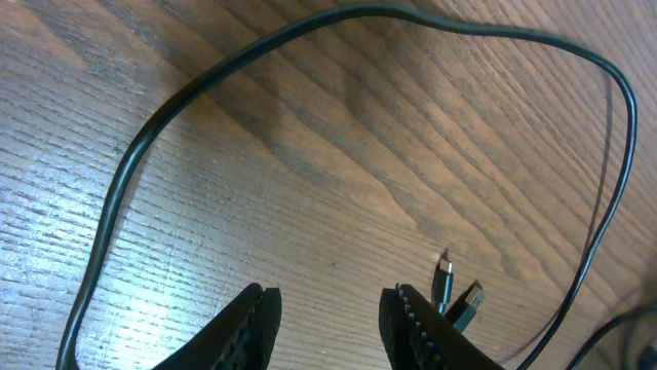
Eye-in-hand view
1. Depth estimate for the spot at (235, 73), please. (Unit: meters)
0.127 m.
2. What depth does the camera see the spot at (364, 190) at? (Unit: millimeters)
165 mm.
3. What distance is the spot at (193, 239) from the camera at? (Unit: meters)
0.139 m.
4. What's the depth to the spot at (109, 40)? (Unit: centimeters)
10.9 cm.
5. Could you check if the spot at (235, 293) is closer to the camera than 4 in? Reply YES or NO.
NO.
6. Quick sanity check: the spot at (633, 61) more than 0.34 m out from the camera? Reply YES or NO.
NO.
